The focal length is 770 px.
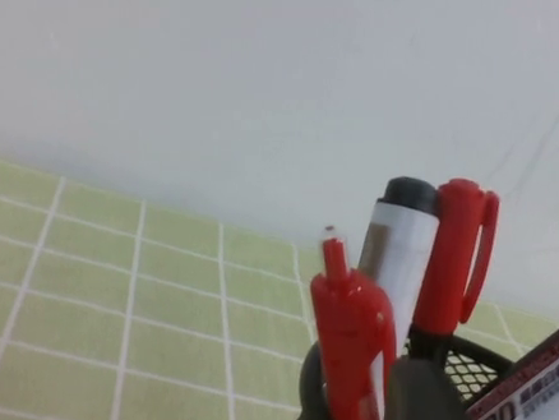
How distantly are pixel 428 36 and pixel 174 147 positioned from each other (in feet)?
0.521

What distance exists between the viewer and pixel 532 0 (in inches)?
17.24

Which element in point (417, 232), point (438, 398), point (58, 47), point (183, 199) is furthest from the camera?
point (183, 199)

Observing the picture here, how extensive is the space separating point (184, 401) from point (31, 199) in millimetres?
175

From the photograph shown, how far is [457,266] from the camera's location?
187mm

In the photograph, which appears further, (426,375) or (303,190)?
(303,190)

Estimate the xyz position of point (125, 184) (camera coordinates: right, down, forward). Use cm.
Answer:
(-9.5, -1.6, 47.4)

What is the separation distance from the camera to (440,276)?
0.616 ft

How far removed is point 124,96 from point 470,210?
0.991 feet

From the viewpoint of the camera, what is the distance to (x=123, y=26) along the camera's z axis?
42.8 cm

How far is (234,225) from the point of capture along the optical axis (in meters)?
0.494

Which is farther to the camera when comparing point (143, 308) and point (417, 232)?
point (143, 308)

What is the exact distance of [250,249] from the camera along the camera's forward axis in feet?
1.578

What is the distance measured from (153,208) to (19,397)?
0.675 ft

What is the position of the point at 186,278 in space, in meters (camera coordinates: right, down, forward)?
(-0.051, 0.038, 0.421)

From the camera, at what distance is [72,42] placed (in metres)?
0.431

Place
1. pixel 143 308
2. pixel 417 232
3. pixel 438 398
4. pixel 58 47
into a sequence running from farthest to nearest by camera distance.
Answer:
pixel 58 47
pixel 143 308
pixel 417 232
pixel 438 398

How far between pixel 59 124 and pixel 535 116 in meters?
0.281

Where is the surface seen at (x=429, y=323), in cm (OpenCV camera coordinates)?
(3.7, 2.8, 19.3)

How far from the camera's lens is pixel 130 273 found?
404 millimetres

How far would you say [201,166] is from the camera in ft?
1.547

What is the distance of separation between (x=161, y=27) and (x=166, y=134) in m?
0.063

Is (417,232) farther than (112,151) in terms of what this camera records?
No
